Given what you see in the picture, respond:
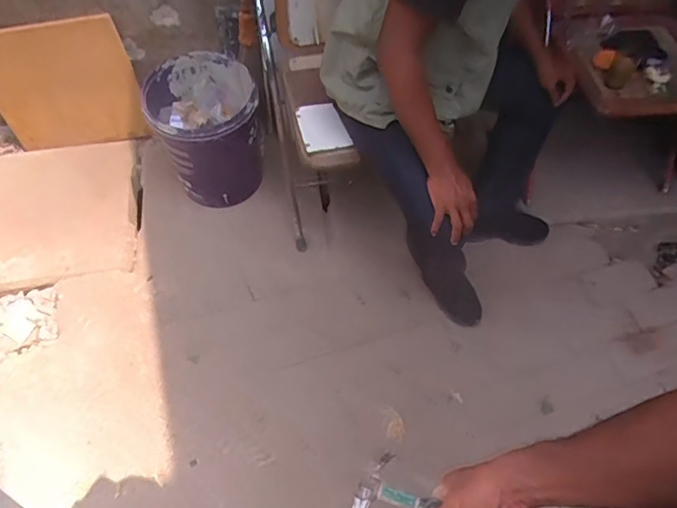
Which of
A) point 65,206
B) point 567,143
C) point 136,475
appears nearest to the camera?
point 136,475

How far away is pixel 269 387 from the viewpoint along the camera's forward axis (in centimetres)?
135.9

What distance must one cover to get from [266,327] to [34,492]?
2.169ft

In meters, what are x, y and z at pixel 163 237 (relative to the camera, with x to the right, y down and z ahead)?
(-0.513, -0.049, 1.517)

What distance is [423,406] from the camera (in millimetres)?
1312

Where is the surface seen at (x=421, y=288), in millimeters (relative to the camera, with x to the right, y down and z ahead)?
(243, 102, 1510)

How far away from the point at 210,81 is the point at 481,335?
101.6 cm

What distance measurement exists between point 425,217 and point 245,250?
0.573m

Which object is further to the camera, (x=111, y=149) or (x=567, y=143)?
(x=111, y=149)

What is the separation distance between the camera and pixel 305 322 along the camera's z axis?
1.426 meters

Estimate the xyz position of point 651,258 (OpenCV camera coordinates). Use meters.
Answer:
(1.011, 0.015, 1.671)

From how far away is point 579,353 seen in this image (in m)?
1.383

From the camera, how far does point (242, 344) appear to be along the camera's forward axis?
141.9 cm

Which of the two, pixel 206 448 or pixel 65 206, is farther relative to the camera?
pixel 65 206

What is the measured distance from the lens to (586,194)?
4.973ft

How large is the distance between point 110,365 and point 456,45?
1.138 m

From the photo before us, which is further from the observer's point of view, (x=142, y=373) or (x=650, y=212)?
(x=650, y=212)

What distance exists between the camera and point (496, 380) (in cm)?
135.9

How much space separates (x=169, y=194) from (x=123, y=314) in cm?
38.0

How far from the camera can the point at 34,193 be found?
5.101 ft

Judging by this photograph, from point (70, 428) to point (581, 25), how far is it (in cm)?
181.7

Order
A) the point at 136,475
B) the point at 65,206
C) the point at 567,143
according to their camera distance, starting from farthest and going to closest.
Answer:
the point at 65,206
the point at 567,143
the point at 136,475

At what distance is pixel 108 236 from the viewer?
1.518m
